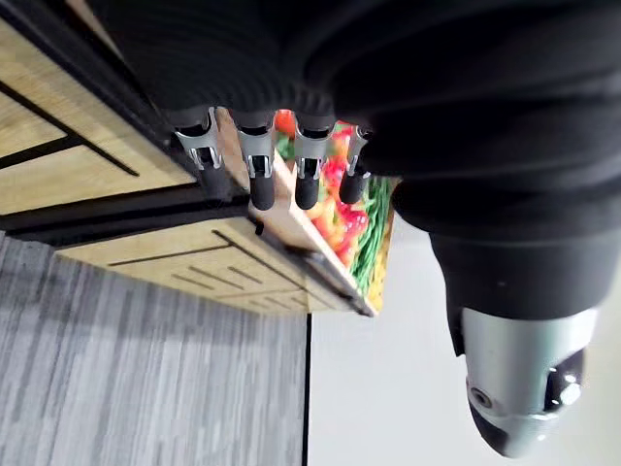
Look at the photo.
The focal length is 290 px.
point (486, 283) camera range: 0.091 m.
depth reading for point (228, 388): 1.133 m.
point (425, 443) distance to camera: 1.768 m.
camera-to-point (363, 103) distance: 0.070 m.
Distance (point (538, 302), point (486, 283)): 0.016 m.
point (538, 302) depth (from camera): 0.089 m.
